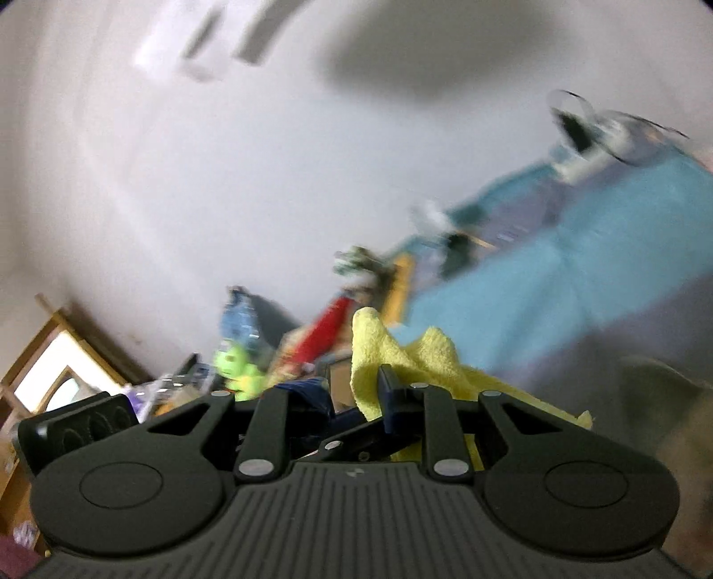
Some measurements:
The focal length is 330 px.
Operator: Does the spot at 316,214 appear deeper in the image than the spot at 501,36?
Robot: yes
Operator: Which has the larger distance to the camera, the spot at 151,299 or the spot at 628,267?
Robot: the spot at 151,299
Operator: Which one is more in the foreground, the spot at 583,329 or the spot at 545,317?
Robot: the spot at 583,329
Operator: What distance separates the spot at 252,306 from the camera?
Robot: 102.4 cm
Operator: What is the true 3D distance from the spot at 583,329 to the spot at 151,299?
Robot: 142.5 cm
